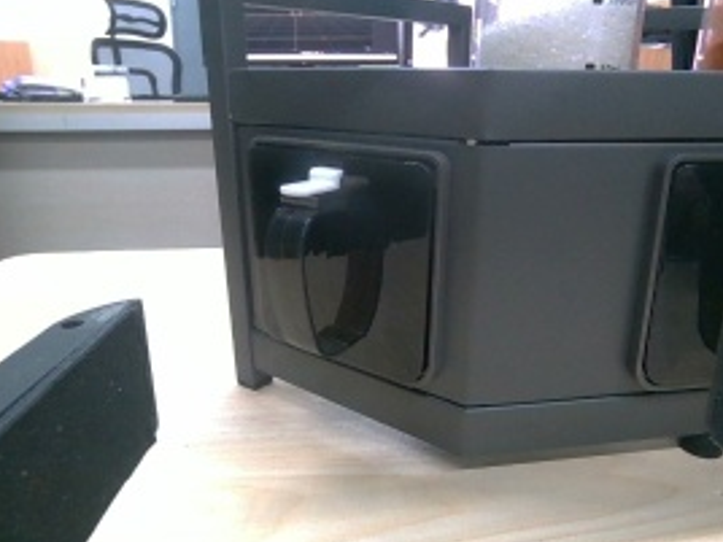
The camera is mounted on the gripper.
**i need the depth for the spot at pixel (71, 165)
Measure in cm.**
Approximately 149.7 cm.

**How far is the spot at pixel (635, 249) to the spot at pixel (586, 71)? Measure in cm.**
My estimate is 5.5 cm.

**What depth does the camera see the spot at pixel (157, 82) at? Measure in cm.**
258.0 cm, roughly.

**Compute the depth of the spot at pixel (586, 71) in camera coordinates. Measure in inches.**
About 6.1 in.

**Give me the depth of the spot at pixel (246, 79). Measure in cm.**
It's about 18.9 cm away.

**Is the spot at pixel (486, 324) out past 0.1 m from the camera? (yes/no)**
yes

